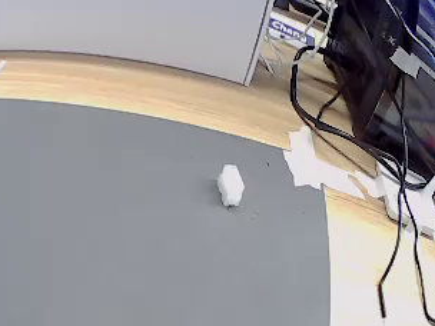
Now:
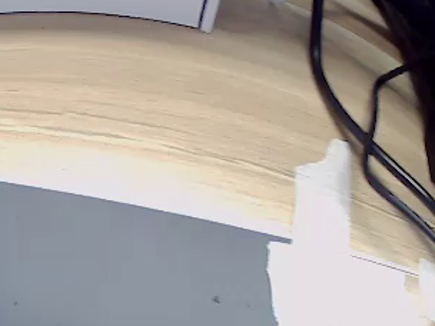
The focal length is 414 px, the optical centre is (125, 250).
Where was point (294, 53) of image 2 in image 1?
[284, 96]
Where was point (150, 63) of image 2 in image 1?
[227, 94]
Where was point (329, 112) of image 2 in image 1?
[299, 114]
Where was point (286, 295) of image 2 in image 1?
[294, 168]
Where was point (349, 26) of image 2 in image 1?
[310, 83]
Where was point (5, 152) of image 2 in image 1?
[175, 112]
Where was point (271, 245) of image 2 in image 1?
[284, 151]
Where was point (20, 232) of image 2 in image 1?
[189, 136]
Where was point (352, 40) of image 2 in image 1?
[311, 90]
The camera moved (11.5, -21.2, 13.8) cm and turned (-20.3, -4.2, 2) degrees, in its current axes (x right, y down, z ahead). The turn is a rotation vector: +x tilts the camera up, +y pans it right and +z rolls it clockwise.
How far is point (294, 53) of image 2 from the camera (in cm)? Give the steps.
Same point in image 1: (284, 96)
Lens distortion: too large to triangulate
Estimated depth ≈ 16.3 cm
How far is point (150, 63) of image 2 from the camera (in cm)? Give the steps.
Same point in image 1: (227, 94)
Lens distortion: too large to triangulate
Estimated depth ≈ 16.2 cm
